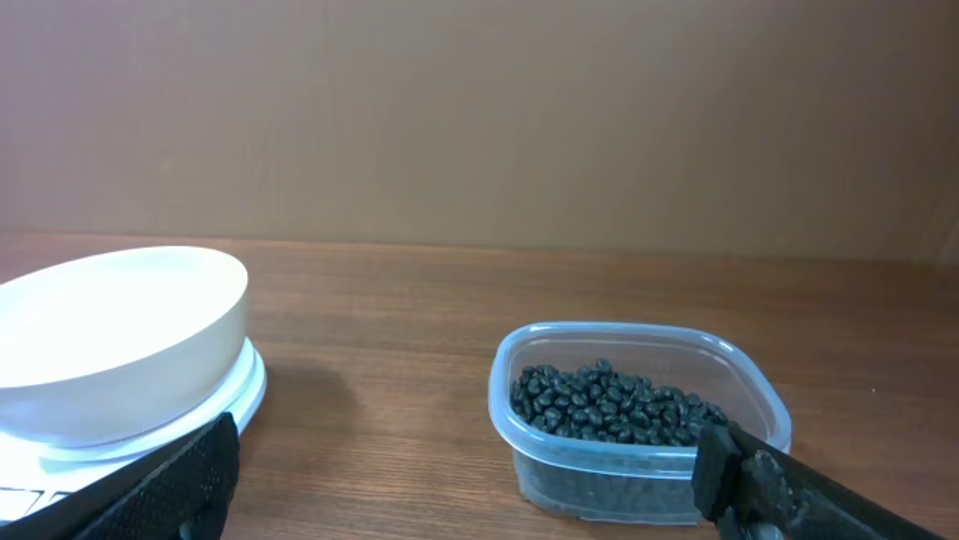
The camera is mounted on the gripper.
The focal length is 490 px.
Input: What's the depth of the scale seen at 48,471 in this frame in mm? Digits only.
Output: 281
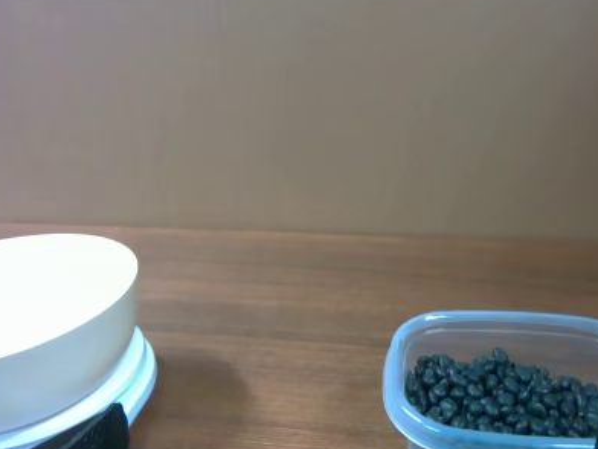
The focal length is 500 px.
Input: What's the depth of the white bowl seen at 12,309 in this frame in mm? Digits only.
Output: 365
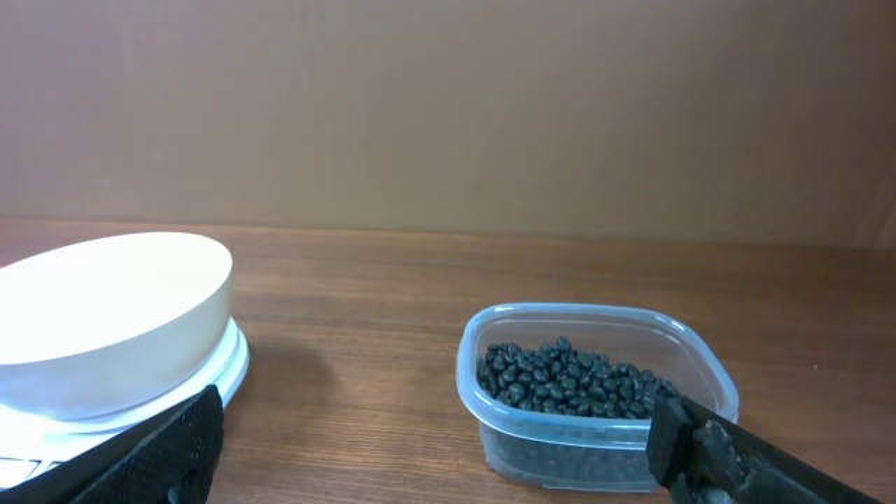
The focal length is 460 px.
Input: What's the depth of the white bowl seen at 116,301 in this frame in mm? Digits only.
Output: 365
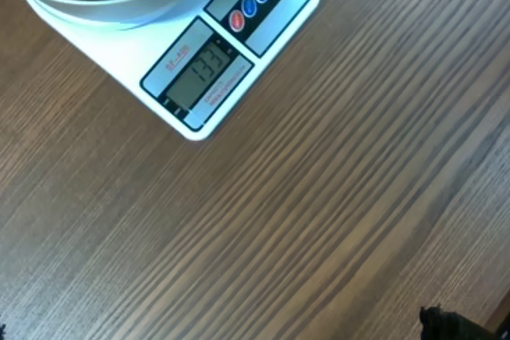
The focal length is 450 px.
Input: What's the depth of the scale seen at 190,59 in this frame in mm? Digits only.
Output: 326
